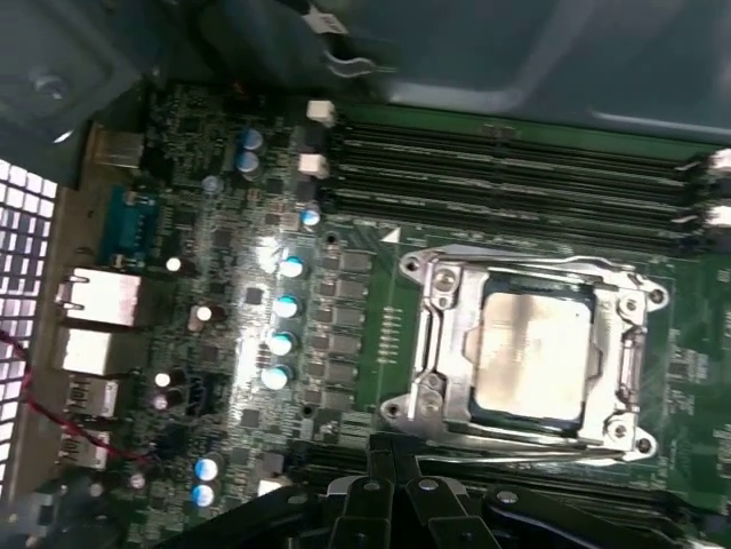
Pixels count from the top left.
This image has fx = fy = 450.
**Question:** In this image, is the spot at x=259, y=88 over 0.3 m away from the camera?
**Answer:** No

**Question:** Say the depth of the spot at x=607, y=52. No need to be exact. Reply in plain English.
**Answer:** Around 0.14 m.

**Question:** Looking at this photo, what's the depth of the spot at x=319, y=134? No need to be exact. Reply in plain English.
**Answer:** Its depth is about 0.16 m.

**Question:** How much distance separates the camera from the spot at x=593, y=145? No need to be exact. Reply in plain English.
**Answer:** Approximately 0.18 m.

**Question:** What distance is the spot at x=440, y=220 from the camera at? No need to be exact. Reply in plain English.
**Answer:** 0.18 m, roughly.

**Question:** Estimate, in the real 3D scene, the distance from the spot at x=607, y=52 to the green motherboard near x=377, y=172. No need to be exact. Reply in plain English.
**Answer:** My estimate is 0.09 m.

